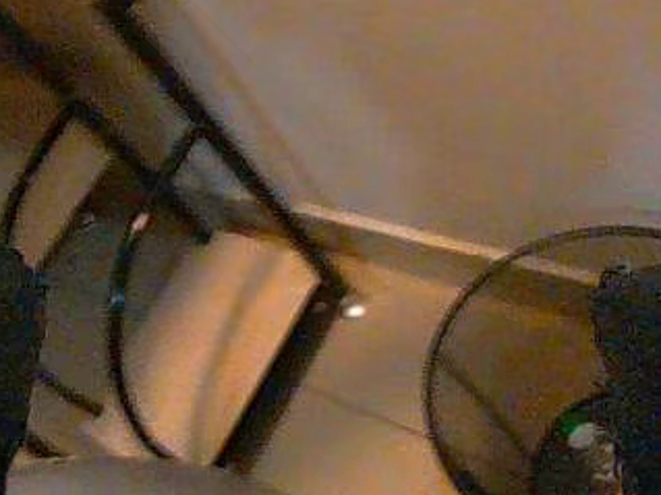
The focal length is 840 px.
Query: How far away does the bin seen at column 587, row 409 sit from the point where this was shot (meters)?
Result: 0.769 meters
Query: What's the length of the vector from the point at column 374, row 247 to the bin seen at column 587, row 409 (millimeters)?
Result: 303 millimeters
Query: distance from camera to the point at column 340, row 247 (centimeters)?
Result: 100.5 centimeters
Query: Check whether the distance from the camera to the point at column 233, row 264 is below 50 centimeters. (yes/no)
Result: No
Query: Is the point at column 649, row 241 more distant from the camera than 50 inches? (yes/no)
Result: No
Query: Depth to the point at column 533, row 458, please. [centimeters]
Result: 80.2 centimeters
